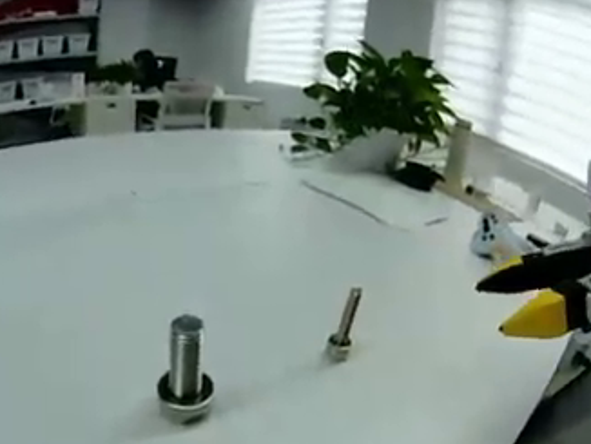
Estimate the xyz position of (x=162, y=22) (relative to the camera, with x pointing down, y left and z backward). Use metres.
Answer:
(-2.861, 1.630, -4.621)

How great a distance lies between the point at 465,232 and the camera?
0.720m

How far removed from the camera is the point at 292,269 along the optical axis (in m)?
0.423

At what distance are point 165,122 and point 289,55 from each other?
1565mm

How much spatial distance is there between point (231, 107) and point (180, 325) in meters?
2.730

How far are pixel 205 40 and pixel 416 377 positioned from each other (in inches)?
205.27

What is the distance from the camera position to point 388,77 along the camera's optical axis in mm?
973

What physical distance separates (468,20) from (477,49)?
0.225 metres

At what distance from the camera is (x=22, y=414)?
6.83 inches

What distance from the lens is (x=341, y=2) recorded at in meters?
3.067

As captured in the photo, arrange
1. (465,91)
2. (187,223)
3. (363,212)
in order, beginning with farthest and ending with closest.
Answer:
(465,91) → (363,212) → (187,223)

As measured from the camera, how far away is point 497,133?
216.8 cm

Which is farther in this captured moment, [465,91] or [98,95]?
[98,95]

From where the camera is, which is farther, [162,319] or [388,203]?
[388,203]

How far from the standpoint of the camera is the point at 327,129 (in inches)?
37.92

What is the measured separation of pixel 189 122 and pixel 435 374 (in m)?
2.891

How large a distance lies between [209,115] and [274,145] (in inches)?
78.41

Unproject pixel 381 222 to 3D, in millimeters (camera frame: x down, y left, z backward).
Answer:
(-4, -147, -647)

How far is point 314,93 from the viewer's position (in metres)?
0.979

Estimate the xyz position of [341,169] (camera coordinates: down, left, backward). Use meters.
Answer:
(-0.136, -0.120, -0.978)

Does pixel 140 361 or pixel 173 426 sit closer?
pixel 173 426

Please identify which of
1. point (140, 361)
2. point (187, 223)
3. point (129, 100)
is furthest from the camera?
point (129, 100)

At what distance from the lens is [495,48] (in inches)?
81.96
